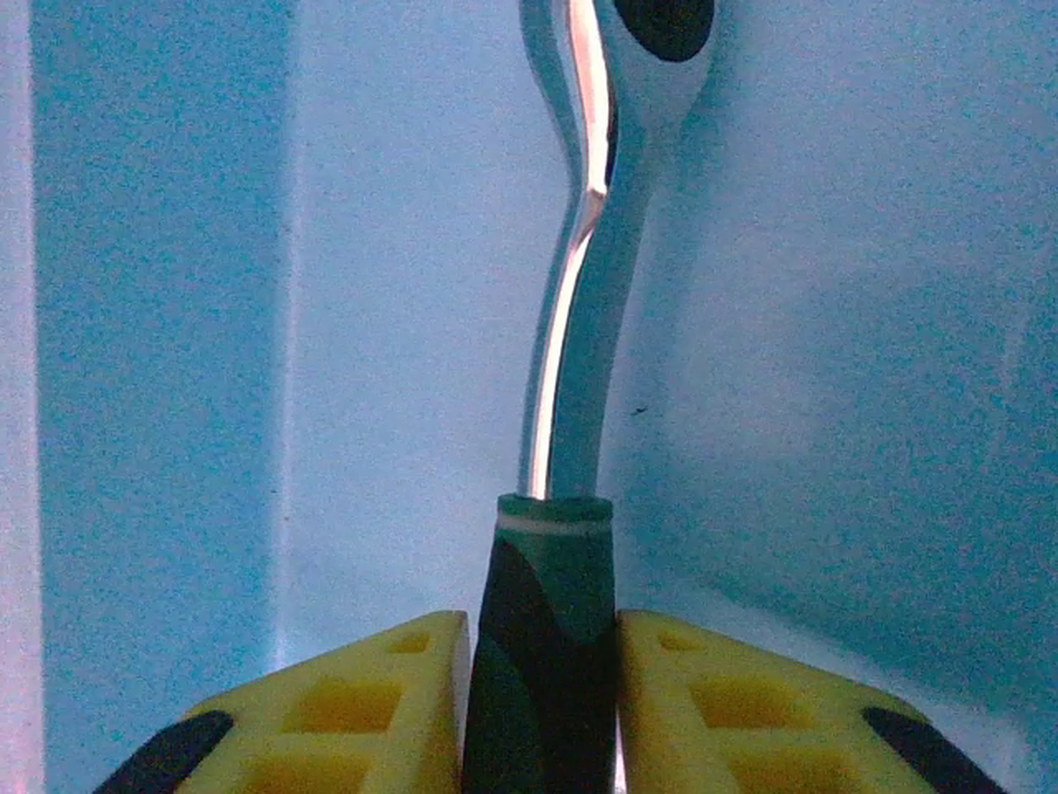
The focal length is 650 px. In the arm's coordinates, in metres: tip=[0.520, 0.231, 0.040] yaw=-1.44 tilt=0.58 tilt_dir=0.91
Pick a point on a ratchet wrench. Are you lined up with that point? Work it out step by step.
Ratchet wrench: pixel (556, 339)
Spot straight below the gripper: (541, 644)
Error right in the image ≈ 0.006 m
Error up in the image ≈ 0.043 m
Image right, in the arm's axes = (cos(yaw), sin(yaw)) = (cos(-1.44), sin(-1.44)) = (0.130, -0.991)
Image up, in the arm's axes = (-sin(yaw), cos(yaw)) = (0.991, 0.130)
Move = error right × image right + error up × image up = 0.006 × (0.130, -0.991) + 0.043 × (0.991, 0.130) = (0.043, 0.000) m
Goal = tip + move = (0.520, 0.231) + (0.043, 0.000) = (0.563, 0.231) m
Distance to move = √(0.043² + 0.000²) = 0.043 m
Lined up (within 0.02 m)? 0.043 ≥ 0.02, so no
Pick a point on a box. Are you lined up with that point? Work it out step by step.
Box: pixel (827, 331)
Spot straight below the gripper: (541, 644)
Error right in the image ≈ 0.036 m
Error up in the image ≈ 0.045 m
Image right, in the arm's axes = (cos(yaw), sin(yaw)) = (cos(-1.44), sin(-1.44)) = (0.130, -0.991)
Image up, in the arm's axes = (-sin(yaw), cos(yaw)) = (0.991, 0.130)
Move = error right × image right + error up × image up = 0.036 × (0.130, -0.991) + 0.045 × (0.991, 0.130) = (0.049, -0.030) m
Goal = tip + move = (0.520, 0.231) + (0.049, -0.030) = (0.569, 0.201) m
Distance to move = √(0.049² + (-0.030)²) = 0.057 m
Lined up (within 0.02 m)? 0.057 ≥ 0.02, so no
